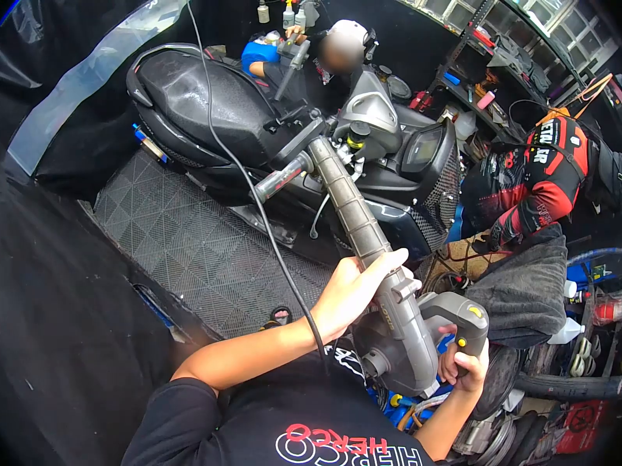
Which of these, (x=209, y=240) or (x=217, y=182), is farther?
(x=209, y=240)

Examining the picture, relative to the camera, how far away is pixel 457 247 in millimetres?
1667

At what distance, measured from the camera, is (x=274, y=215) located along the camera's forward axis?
1.25 meters

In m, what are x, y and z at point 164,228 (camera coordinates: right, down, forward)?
(-0.976, -0.025, 1.384)

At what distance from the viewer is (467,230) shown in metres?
0.96

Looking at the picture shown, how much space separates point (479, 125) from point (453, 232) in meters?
1.14

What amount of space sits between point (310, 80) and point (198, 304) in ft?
5.06

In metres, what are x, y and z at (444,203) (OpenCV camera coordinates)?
(0.332, -0.072, 0.525)

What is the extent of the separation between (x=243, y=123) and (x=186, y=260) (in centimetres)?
96.5

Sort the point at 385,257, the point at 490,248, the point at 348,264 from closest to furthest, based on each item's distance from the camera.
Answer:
the point at 385,257 < the point at 348,264 < the point at 490,248

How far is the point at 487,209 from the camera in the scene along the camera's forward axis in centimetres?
77.9

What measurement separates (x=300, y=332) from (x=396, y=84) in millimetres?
1777

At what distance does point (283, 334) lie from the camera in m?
0.26

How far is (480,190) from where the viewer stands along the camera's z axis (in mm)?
782

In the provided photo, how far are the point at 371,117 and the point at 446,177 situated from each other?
22.5 cm

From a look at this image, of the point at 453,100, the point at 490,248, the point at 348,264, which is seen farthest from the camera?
the point at 453,100

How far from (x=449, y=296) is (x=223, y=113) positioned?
3.030 ft

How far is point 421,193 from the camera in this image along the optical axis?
500 mm

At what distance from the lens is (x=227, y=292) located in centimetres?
134.5

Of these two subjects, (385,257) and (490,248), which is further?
(490,248)

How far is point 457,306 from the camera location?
0.26 metres

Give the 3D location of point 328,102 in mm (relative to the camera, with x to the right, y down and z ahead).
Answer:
(100, -729, 1192)
